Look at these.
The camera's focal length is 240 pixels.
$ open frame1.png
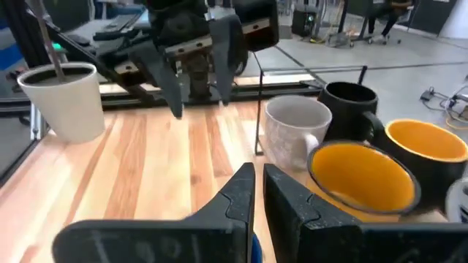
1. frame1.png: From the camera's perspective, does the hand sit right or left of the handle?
Left.
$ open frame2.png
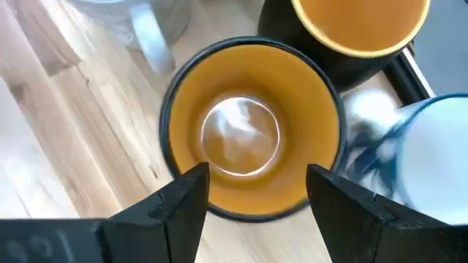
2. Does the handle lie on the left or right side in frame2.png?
Left.
